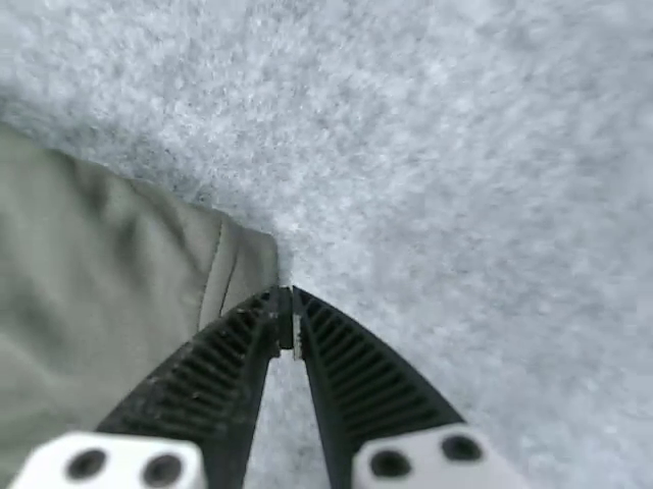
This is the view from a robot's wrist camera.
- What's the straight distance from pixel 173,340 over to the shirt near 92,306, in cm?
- 3.0 cm
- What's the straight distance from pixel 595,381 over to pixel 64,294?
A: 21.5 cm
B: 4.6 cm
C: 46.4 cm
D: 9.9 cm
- A
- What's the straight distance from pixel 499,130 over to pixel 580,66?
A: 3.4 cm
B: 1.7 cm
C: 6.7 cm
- A
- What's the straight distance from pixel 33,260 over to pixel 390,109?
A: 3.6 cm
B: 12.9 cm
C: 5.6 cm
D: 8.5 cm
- B
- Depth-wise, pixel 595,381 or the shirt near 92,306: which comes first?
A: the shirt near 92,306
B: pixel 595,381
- A
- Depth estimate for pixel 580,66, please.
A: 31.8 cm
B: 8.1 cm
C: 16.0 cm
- C
